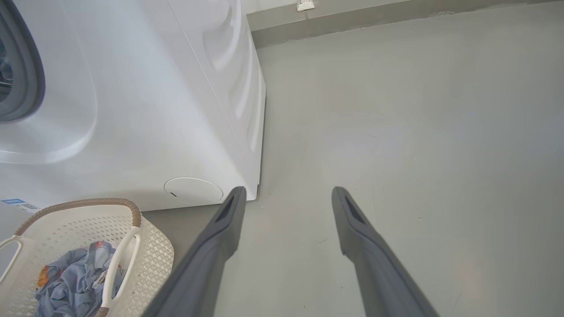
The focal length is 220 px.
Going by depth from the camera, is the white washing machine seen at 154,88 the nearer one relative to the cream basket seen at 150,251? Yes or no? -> yes
